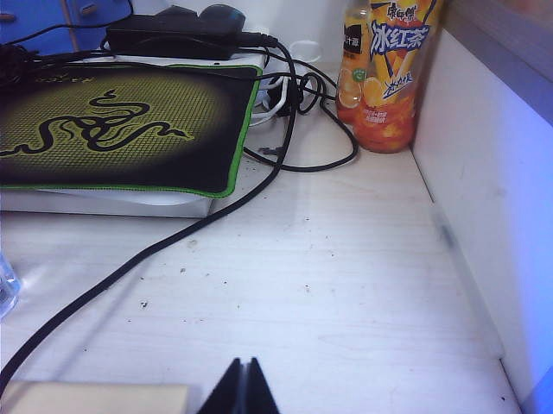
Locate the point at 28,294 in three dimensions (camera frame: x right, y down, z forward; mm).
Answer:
(-177, 62, 276)

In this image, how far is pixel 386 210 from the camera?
35.3cm

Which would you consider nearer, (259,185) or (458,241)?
(458,241)

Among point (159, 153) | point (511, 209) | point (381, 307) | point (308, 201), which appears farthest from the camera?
point (308, 201)

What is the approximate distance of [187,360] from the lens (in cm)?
23.6

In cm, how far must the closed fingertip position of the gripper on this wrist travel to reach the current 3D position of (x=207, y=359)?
15.5

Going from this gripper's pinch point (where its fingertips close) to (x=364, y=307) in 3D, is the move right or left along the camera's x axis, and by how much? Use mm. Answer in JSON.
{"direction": "right", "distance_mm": 65}

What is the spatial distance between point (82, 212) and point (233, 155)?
0.141 metres

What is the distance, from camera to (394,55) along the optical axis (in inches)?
14.76

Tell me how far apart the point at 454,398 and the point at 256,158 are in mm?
289

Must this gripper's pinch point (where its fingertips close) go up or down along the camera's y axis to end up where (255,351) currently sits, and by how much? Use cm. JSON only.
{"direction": "down", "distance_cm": 5.2}

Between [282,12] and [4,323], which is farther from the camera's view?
[282,12]

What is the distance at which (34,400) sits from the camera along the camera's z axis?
0.212 meters

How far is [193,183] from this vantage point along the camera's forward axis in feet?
0.906

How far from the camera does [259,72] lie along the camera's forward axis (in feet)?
1.460

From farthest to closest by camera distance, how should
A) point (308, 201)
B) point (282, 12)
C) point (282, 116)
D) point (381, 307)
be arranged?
point (282, 12), point (282, 116), point (308, 201), point (381, 307)

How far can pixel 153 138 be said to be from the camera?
0.323 m

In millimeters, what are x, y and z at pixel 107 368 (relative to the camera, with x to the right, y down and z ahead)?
(-102, 96, 232)

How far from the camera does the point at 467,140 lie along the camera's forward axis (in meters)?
0.305

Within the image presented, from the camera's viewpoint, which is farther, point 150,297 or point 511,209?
point 150,297

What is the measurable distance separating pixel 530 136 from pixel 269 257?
0.189m

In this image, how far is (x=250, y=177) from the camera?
398 mm

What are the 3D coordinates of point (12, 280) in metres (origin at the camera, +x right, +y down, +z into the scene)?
(-0.185, 0.052, 0.270)

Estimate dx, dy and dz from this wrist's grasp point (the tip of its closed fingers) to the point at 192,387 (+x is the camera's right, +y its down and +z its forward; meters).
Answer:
(-0.041, 0.066, 0.127)

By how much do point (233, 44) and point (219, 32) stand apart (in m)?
0.022

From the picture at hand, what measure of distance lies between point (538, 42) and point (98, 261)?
1.070ft

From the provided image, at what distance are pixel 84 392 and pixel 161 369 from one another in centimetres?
4.1
